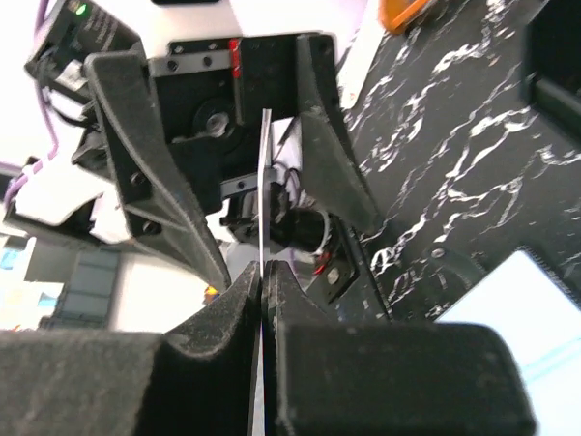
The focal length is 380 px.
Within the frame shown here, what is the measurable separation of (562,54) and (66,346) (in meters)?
0.320

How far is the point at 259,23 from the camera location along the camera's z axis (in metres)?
0.618

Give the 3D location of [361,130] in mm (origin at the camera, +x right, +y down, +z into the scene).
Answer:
(98, -123, 533)

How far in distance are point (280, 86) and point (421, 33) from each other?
318 millimetres

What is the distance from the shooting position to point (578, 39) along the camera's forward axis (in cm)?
24.8

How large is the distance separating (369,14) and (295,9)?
0.118 m

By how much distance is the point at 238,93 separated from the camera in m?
0.224

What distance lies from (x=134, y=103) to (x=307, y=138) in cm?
10.8

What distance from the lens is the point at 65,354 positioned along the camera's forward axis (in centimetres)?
3.2

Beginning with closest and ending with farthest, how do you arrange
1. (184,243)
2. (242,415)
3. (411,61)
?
1. (242,415)
2. (184,243)
3. (411,61)

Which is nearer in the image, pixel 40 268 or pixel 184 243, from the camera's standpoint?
pixel 184 243

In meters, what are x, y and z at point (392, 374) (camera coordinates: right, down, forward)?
(0.008, 0.013, 0.032)

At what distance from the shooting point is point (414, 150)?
42.3 cm

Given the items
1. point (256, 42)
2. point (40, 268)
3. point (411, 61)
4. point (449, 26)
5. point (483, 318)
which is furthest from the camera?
point (40, 268)

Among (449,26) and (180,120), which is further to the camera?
(449,26)

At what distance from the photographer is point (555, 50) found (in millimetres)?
250

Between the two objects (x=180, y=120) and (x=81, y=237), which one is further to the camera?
(x=81, y=237)

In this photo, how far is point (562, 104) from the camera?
24.3 cm

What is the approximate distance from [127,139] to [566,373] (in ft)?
0.935

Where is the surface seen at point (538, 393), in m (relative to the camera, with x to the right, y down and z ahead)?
(0.160, 0.114, 0.243)

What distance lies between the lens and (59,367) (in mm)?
31

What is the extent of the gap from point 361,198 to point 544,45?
0.162 metres

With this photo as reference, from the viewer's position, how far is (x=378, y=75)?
52.7 centimetres
